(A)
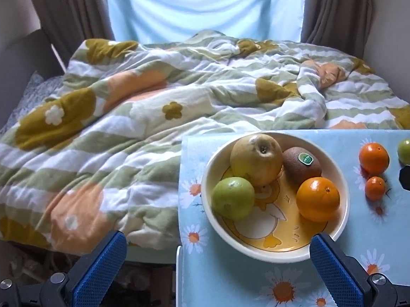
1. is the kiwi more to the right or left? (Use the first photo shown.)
right
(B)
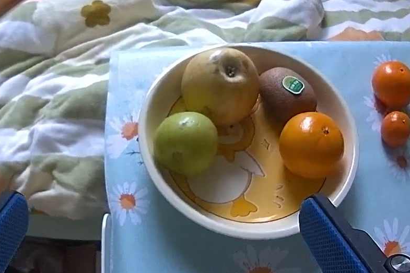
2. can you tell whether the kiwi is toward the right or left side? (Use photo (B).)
right
